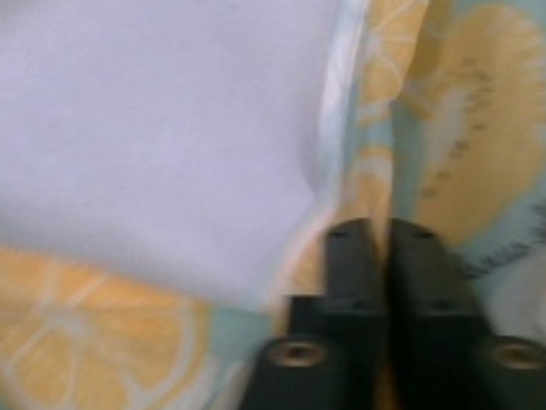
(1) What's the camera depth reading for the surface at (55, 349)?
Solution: 9.4 centimeters.
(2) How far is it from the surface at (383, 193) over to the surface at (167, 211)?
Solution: 4.0 centimeters.
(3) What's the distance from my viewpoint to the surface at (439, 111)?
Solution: 10.6 centimeters.
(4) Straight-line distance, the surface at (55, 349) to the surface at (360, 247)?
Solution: 5.3 centimeters.
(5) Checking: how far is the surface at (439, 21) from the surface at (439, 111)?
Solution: 2.0 centimeters.
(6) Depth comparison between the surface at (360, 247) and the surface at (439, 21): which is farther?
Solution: The surface at (439, 21).
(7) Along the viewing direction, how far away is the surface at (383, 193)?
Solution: 9.4 centimeters.
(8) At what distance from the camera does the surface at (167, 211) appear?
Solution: 10.6 centimeters.
